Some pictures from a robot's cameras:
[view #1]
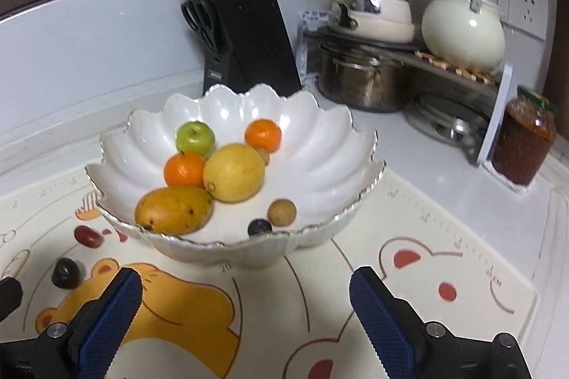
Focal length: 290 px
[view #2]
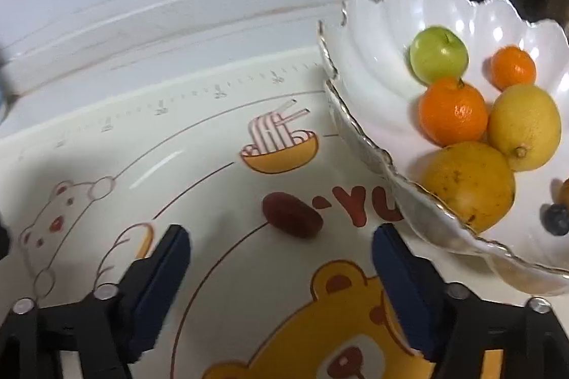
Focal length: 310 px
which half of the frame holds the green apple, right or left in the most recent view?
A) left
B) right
B) right
